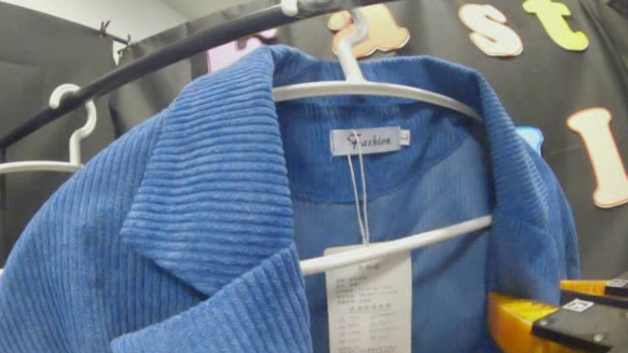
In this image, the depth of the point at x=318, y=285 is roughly 18.4 cm.
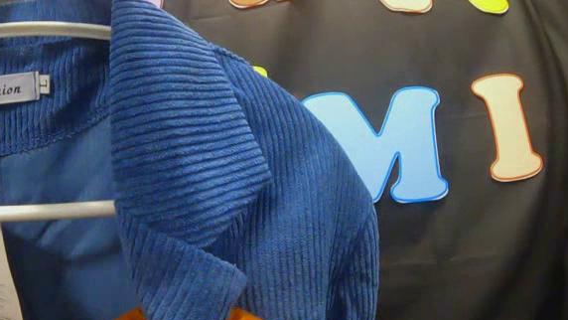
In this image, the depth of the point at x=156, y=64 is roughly 10.2 cm.
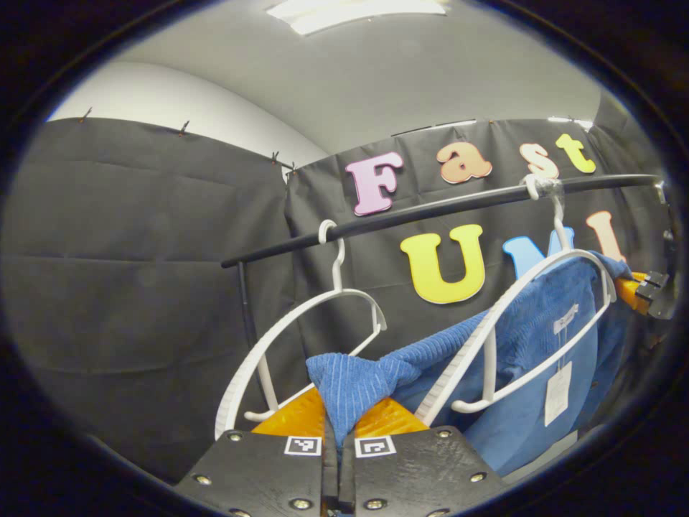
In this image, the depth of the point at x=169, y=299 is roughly 60.2 cm.
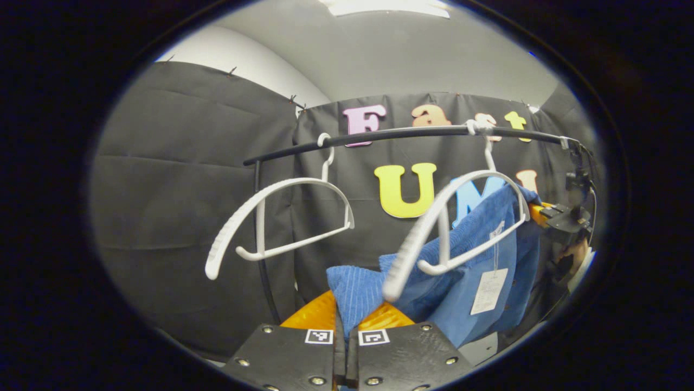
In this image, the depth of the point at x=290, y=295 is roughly 84.8 cm.
